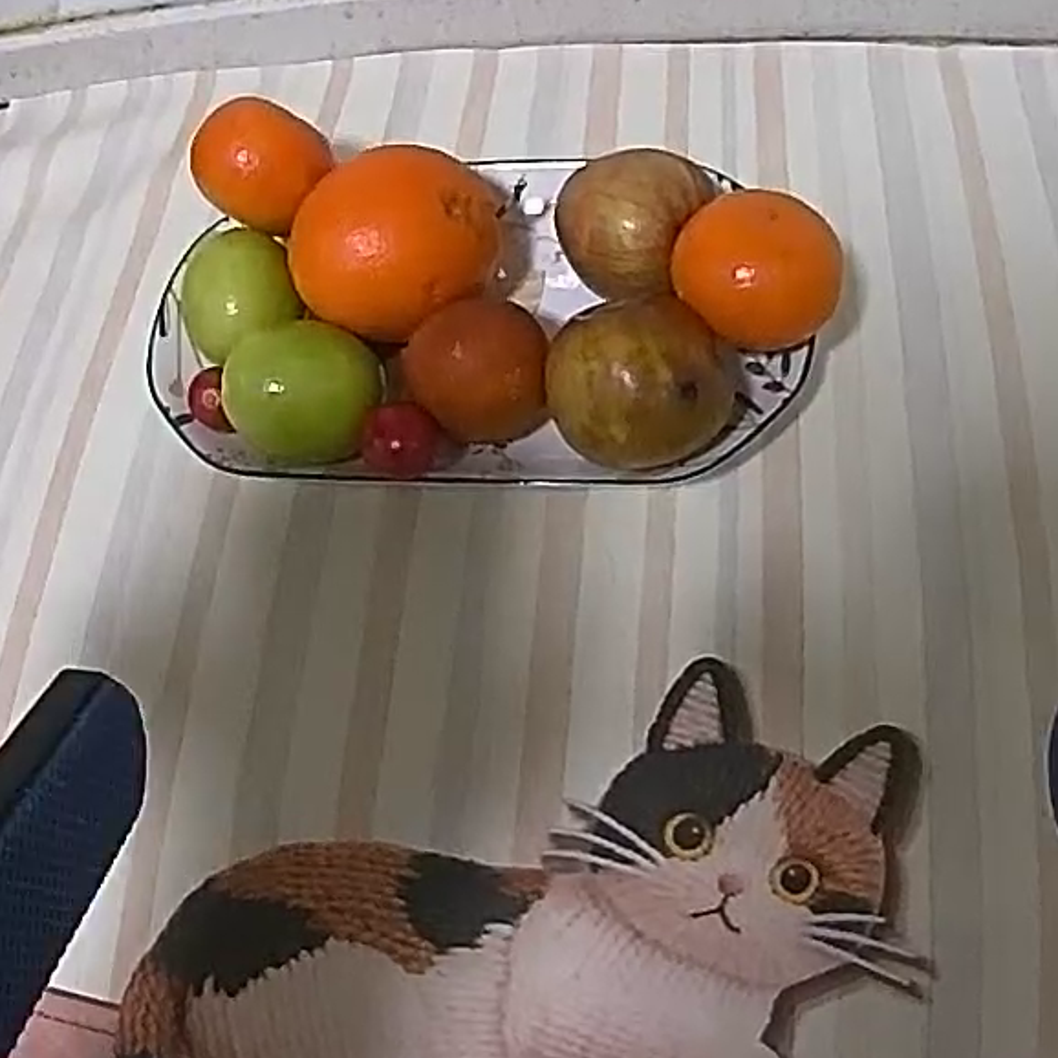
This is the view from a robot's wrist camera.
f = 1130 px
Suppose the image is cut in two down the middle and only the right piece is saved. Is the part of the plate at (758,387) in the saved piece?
yes

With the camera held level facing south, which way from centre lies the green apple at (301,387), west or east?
east

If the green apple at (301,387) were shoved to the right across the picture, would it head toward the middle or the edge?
the middle

